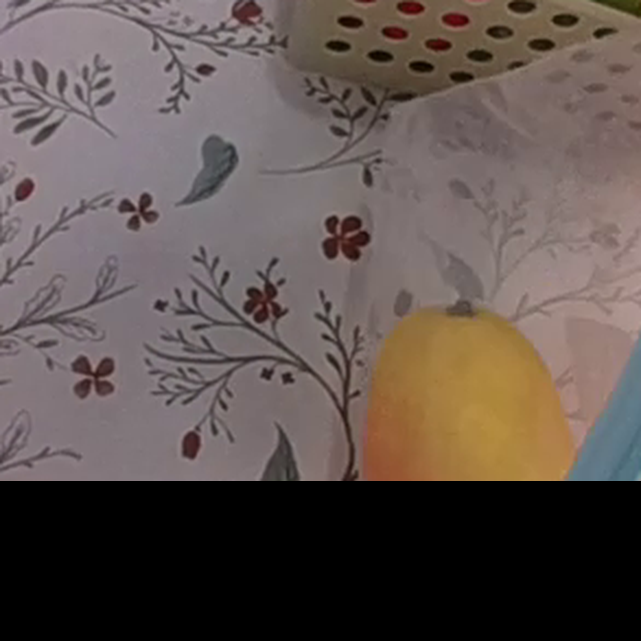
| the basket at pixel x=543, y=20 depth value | 0.210 m |
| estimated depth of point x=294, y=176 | 0.252 m |
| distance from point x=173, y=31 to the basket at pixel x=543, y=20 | 0.129 m |
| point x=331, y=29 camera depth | 0.235 m |
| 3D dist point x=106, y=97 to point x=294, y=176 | 0.070 m |
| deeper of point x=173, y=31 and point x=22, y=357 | point x=173, y=31 |
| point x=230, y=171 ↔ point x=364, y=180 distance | 0.046 m |
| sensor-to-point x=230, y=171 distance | 0.247 m |
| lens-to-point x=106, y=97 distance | 0.245 m |
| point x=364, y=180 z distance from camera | 0.258 m |
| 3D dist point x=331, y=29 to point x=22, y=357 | 0.140 m |
